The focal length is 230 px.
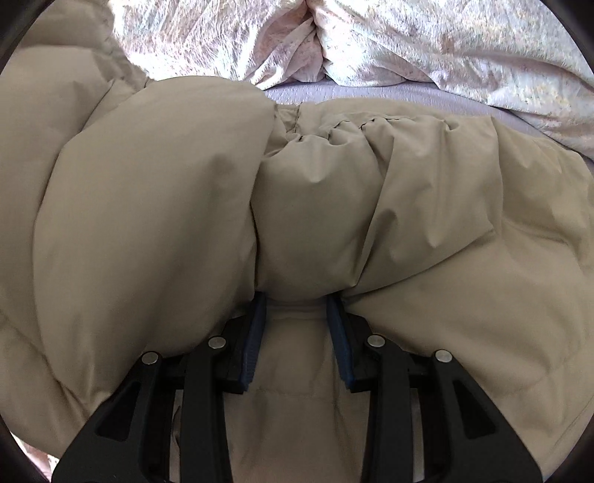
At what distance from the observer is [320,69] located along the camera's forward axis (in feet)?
0.711

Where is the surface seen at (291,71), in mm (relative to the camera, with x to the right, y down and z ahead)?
(-5, -200, 213)

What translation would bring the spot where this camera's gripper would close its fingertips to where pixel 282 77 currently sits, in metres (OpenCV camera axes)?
(-0.016, -0.231, 0.090)

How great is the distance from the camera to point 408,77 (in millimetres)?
190

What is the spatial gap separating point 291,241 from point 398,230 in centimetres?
4.1

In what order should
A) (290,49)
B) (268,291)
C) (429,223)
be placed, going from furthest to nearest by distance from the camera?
(290,49) > (268,291) > (429,223)

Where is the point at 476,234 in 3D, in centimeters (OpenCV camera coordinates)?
(8.1, -0.3, 7.8)

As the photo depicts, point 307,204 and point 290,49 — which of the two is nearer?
point 307,204

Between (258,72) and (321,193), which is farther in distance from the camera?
(258,72)

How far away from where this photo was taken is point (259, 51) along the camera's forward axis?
19.0cm

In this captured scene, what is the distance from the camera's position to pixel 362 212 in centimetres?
8.4

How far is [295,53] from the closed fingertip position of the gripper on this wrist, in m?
0.262

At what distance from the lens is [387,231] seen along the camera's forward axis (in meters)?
0.082

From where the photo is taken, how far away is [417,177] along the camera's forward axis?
7.7cm

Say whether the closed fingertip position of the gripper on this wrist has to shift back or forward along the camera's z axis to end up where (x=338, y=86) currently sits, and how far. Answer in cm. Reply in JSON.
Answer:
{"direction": "forward", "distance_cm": 9.0}

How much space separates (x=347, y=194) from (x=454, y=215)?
0.048 m

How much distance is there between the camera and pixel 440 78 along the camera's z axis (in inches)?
6.80

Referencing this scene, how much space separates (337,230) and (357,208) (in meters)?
0.011

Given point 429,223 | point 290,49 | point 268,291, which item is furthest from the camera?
point 290,49

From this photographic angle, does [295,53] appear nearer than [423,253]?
No

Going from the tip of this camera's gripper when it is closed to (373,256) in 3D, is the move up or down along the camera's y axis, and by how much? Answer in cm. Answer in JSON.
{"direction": "up", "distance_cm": 3.0}

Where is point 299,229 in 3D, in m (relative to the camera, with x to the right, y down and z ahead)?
(0.001, -0.004, 0.084)

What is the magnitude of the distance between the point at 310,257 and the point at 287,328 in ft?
0.130

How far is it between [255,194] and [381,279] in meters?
0.061

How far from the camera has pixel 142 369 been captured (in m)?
0.052

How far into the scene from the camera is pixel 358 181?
0.267 ft

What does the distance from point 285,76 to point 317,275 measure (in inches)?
9.70
